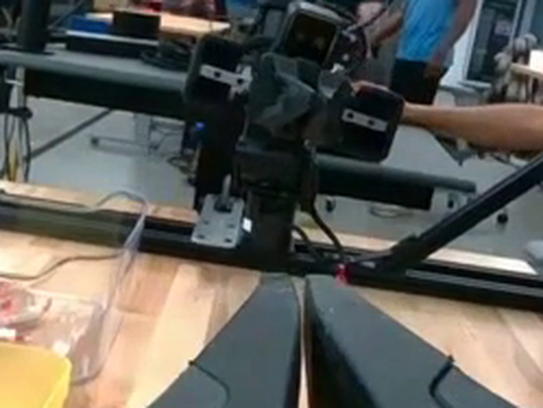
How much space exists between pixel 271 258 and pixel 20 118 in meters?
0.64

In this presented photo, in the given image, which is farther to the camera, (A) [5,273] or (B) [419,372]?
(A) [5,273]

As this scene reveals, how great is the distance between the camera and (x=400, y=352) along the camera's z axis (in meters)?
0.08

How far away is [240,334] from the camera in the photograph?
84 millimetres

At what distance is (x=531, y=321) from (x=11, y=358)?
55.4 centimetres

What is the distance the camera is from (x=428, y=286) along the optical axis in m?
0.79

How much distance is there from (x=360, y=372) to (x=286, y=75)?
1.730 ft

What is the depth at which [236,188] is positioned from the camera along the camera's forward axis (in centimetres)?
90.1

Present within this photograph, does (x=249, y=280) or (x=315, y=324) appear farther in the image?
(x=249, y=280)

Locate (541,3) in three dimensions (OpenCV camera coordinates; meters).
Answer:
(1.766, -1.318, 4.665)

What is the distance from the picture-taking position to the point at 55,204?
0.85 metres

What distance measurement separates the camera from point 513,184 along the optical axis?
76.2cm

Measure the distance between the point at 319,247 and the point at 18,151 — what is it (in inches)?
26.77

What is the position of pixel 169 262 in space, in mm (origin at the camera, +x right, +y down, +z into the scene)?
(-112, 63, 767)

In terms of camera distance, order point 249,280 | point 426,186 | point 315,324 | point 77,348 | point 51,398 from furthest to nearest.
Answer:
point 426,186 → point 249,280 → point 77,348 → point 51,398 → point 315,324

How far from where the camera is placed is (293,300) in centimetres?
9.6

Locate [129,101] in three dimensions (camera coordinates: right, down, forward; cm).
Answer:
(-23.0, -16.6, 112.7)

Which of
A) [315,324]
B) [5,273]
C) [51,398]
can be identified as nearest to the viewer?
[315,324]

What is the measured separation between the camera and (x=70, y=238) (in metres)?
0.78

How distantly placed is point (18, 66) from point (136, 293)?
1.977ft

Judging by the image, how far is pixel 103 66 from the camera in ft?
3.78

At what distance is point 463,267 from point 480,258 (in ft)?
0.17
